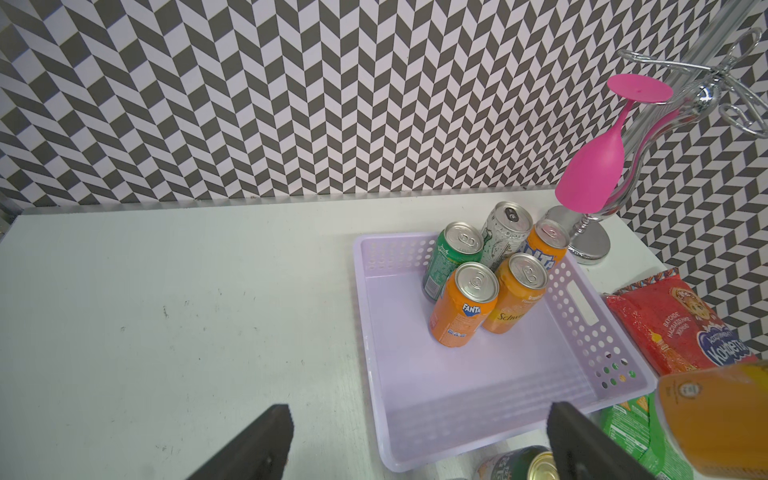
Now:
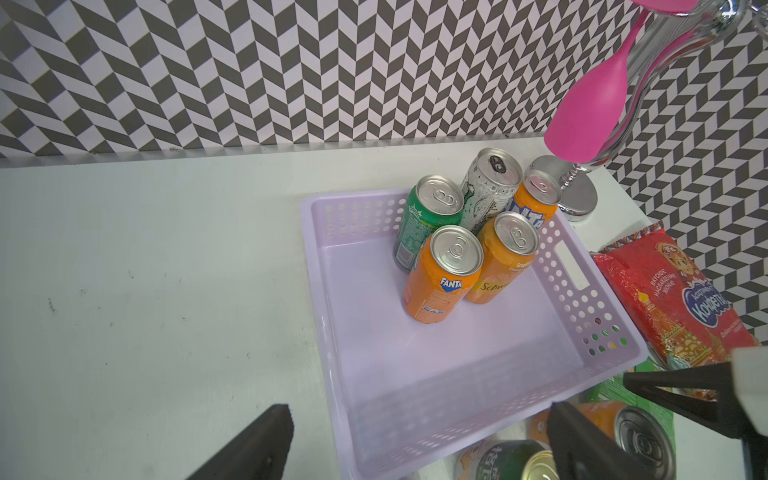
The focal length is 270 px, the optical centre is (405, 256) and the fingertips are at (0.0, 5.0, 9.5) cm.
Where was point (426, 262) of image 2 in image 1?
[451, 291]
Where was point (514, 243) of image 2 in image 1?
[526, 279]
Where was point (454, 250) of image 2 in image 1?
[474, 282]
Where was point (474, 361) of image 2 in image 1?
[492, 384]
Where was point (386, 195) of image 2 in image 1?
[419, 236]
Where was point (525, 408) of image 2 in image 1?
[535, 421]
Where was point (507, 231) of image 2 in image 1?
[520, 269]
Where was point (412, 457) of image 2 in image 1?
[435, 452]
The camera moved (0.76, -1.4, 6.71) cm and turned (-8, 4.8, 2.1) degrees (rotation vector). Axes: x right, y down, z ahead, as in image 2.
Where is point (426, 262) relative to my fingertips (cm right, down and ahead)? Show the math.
Same point in image 1: (451, 291)
Lens distortion: small, but non-square pixels can throw off triangulation
Depth by eye ≈ 25.7 cm
Right of the camera = (x - centre x) × depth / focal length = (426 - 405) × 25.7 / 270 = 2.0 cm
Down from the camera = (y - centre y) × depth / focal length = (262 - 256) × 25.7 / 270 = 0.6 cm
Offset = (right, down, depth) - fingertips = (2.0, 0.6, 25.7) - (0.0, 5.0, 9.5) = (2.0, -4.4, 16.2) cm
Between the fingers? no
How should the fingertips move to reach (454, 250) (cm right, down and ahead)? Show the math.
Same point in image 1: (474, 282)
Lens distortion: small
Corrected for the turn = (474, 282) rotated by (8, -4.8, -2.1) degrees = (450, 242)
Parallax in y = 242 - 250 = -8 px, too small to triangulate
Depth by eye ≈ 26.4 cm
Right of the camera = (x - centre x) × depth / focal length = (454 - 405) × 26.4 / 270 = 4.8 cm
Down from the camera = (y - centre y) × depth / focal length = (250 - 256) × 26.4 / 270 = -0.6 cm
Offset = (right, down, depth) - fingertips = (4.8, -0.6, 26.4) - (0.0, 5.0, 9.5) = (4.8, -5.6, 16.9) cm
Between the fingers? no
